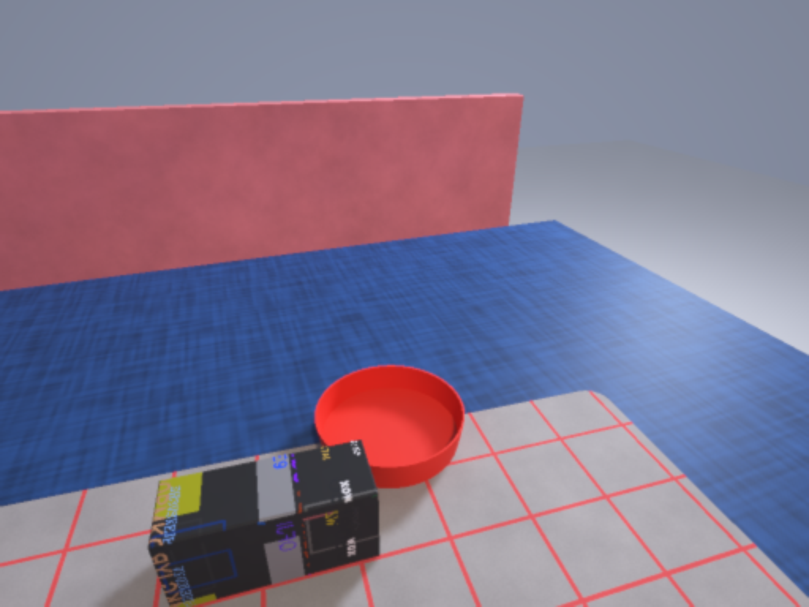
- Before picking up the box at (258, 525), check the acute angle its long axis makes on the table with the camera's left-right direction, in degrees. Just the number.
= 17
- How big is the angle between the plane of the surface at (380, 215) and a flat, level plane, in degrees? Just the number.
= 90
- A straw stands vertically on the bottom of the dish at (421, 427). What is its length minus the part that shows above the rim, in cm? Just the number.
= 1.4
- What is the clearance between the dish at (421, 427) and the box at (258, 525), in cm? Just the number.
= 0.5
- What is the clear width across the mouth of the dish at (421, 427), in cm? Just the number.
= 7.6
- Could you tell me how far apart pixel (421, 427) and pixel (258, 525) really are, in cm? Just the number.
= 11.2
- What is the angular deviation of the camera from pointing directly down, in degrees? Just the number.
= 61
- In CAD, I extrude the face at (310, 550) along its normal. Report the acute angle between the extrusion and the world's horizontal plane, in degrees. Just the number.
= 0
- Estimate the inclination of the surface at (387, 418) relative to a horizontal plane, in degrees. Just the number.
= 0
